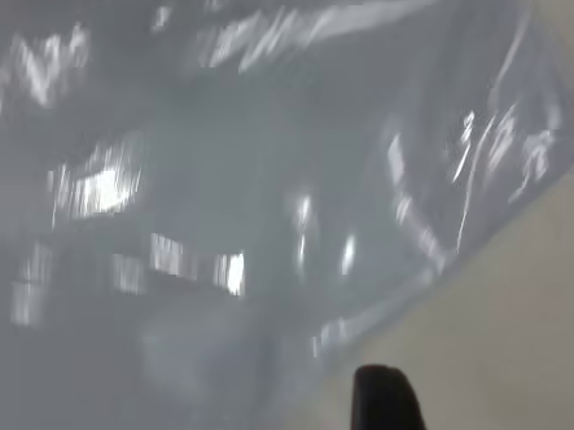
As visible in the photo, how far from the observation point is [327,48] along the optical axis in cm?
31.2

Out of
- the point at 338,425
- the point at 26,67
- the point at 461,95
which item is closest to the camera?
the point at 338,425

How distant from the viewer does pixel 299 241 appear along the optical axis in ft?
1.001

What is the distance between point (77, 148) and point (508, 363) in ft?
0.635

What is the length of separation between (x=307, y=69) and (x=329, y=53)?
0.036ft

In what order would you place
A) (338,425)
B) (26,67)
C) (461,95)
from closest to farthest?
(338,425)
(26,67)
(461,95)

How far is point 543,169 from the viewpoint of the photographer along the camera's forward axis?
0.340 m

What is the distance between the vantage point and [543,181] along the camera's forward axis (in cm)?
34.1

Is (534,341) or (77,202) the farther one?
(534,341)

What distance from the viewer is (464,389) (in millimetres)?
324

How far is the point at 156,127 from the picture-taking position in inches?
11.44

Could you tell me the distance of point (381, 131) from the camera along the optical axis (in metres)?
0.318

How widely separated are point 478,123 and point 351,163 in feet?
0.190

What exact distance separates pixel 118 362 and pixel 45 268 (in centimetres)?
4.2

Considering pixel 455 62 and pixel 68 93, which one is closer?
pixel 68 93

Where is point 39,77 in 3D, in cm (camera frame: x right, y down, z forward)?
(-8.7, -4.8, 27.7)

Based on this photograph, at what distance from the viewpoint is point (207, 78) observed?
0.299m

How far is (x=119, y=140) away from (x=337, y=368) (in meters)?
0.120

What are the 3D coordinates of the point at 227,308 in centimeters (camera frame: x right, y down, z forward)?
(-2.2, 3.5, 29.4)

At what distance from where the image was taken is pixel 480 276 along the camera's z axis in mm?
331

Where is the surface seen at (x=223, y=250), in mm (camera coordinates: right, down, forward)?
(-24, 13, 294)

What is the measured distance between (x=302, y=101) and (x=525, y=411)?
6.20 inches
